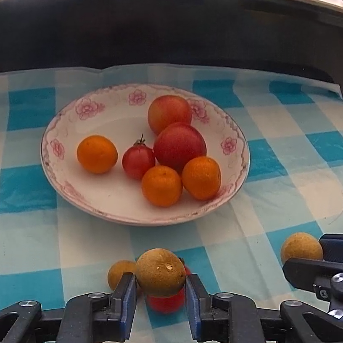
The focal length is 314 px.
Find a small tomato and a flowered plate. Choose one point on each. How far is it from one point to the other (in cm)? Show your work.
Small tomato: pixel (138, 162), depth ≈ 26.4 cm
Flowered plate: pixel (62, 160), depth ≈ 26.8 cm
Offset in the image plane ≈ 6.8 cm
Depth offset = 26.8 - 26.4 = 0.4 cm
Straight-line distance = sqrt(offset in the image plane^2 + depth offset^2) = sqrt(6.8^2 + 0.4^2) = 6.8 cm
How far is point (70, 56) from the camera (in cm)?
31.4
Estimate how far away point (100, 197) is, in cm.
25.8
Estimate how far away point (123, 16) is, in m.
0.287
